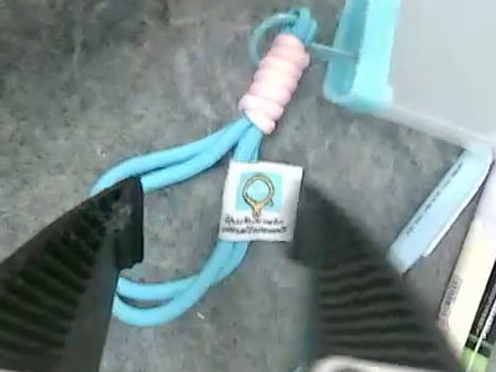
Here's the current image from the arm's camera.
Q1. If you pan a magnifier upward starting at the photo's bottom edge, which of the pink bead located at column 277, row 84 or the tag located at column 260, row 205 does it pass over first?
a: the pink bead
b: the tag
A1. b

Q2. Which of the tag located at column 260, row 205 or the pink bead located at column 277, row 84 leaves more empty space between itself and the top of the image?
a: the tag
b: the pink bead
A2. a

